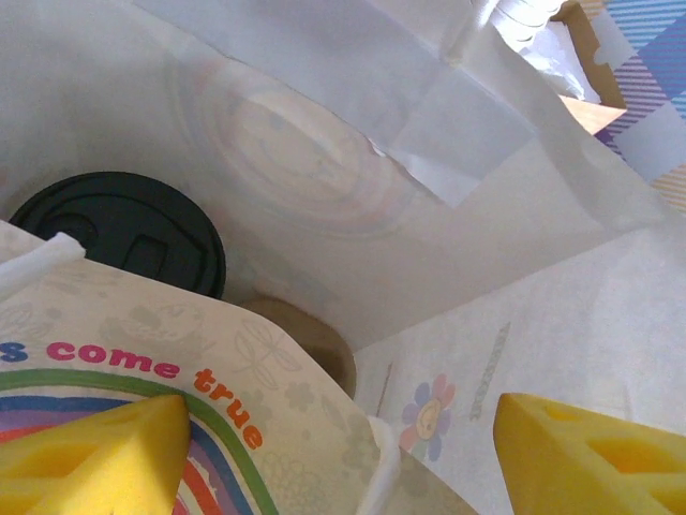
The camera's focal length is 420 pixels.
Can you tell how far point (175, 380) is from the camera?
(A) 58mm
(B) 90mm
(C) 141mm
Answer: B
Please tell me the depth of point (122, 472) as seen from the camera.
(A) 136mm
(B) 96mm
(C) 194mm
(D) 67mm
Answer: D
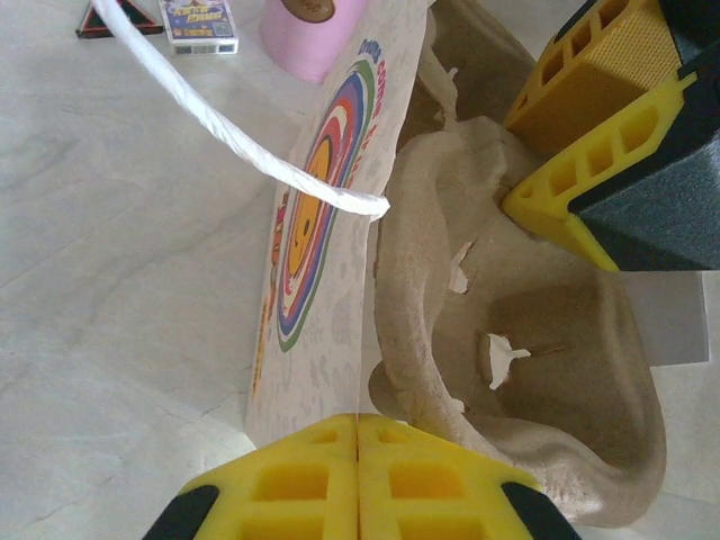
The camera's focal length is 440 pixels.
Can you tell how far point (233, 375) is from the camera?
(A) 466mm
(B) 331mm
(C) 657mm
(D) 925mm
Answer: B
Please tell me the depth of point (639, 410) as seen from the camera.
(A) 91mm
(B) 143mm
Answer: B
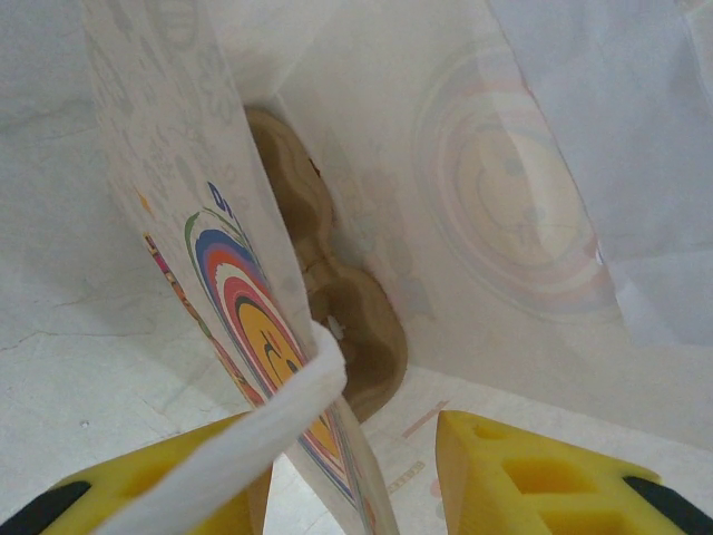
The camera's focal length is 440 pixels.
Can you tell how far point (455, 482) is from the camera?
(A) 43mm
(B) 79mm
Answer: B
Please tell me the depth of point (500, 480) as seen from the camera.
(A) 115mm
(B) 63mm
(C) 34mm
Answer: B
